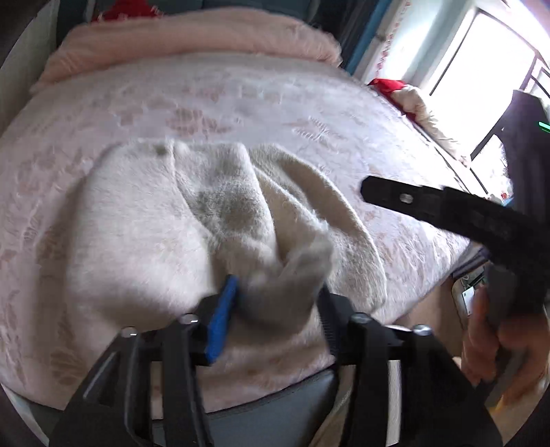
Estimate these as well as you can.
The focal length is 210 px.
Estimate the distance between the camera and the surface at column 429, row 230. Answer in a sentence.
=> Seen from the camera, the surface at column 429, row 230 lies at a depth of 0.366 m.
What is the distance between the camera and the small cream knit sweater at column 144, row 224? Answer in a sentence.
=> The camera's distance to the small cream knit sweater at column 144, row 224 comes out to 0.137 m.
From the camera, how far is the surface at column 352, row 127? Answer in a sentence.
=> From the lens, the surface at column 352, row 127 is about 0.525 m away.
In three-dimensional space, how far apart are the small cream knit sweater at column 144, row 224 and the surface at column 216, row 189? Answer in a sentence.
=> The distance from the small cream knit sweater at column 144, row 224 to the surface at column 216, row 189 is 0.076 m.
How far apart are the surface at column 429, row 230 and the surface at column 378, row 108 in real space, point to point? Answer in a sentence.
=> In the real scene, the surface at column 429, row 230 and the surface at column 378, row 108 are separated by 0.708 m, point to point.
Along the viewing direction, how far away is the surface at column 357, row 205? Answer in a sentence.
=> The picture puts the surface at column 357, row 205 at a depth of 0.329 m.
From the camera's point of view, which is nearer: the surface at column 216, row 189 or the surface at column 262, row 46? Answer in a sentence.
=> Of the surface at column 262, row 46 and the surface at column 216, row 189, the one nearer the lens is the surface at column 216, row 189.
